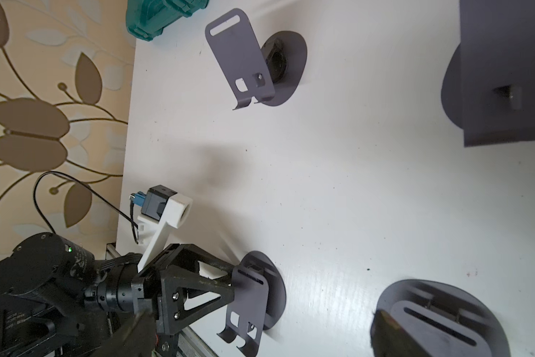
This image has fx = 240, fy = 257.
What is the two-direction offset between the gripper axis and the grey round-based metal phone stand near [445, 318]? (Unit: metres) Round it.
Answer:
Shift 0.13 metres to the right and 0.06 metres down.
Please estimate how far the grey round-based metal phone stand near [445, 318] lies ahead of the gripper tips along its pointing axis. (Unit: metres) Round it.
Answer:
Approx. 0.05 metres.
